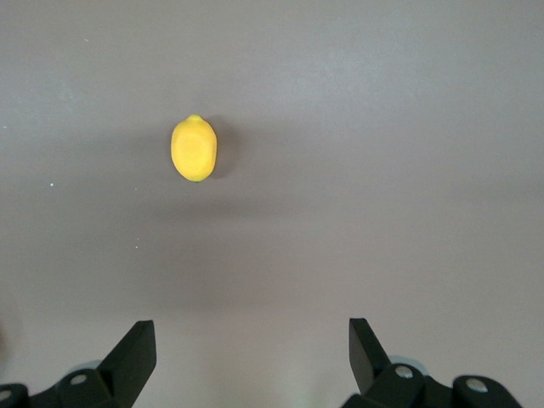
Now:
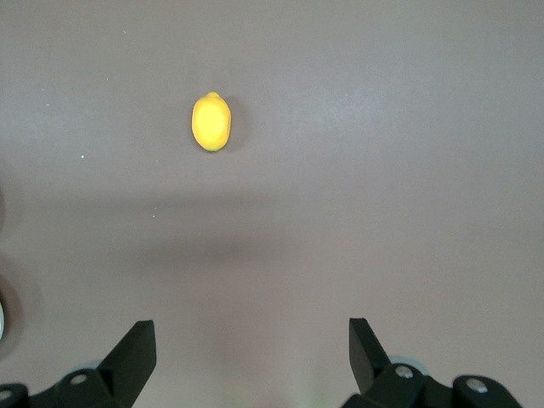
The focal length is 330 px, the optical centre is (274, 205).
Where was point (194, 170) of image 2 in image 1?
[178, 197]
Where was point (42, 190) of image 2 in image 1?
[12, 222]
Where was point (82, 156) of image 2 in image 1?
[52, 185]
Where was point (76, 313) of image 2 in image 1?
[64, 344]
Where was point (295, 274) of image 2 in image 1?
[293, 302]
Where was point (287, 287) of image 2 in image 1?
[285, 315]
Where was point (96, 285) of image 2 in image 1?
[83, 316]
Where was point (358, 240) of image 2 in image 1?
[361, 267]
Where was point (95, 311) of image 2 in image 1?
[85, 342]
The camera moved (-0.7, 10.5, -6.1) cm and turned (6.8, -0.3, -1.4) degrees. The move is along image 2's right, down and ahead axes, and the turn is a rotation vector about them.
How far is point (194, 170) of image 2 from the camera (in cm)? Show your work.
In image 1: (178, 197)
Lens distortion: small
Corrected for the turn = (178, 197) rotated by (-6.8, 0.3, 1.4) degrees = (179, 234)
Disparity in y = 234 - 170 = 64 px
Pixels from centre = 234 - 205 = 29 px
Depth = (focal length * move down - pixels from centre * move ahead) / disparity = (330 * 10.5 - 29 * (-6.1)) / 64 = (3465 - (-176.9)) / 64 = 3641.9 / 64 = 56.9 cm
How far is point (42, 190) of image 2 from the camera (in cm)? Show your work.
In image 1: (12, 222)
Lens distortion: small
Corrected for the turn = (12, 222) rotated by (-6.8, 0.3, 1.4) degrees = (11, 255)
Disparity in y = 255 - 190 = 65 px
Pixels from centre = 255 - 205 = 50 px
Depth = (focal length * move down - pixels from centre * move ahead) / disparity = (330 * 10.5 - 50 * (-6.1)) / 65 = (3465 - (-305)) / 65 = 3770 / 65 = 58.0 cm
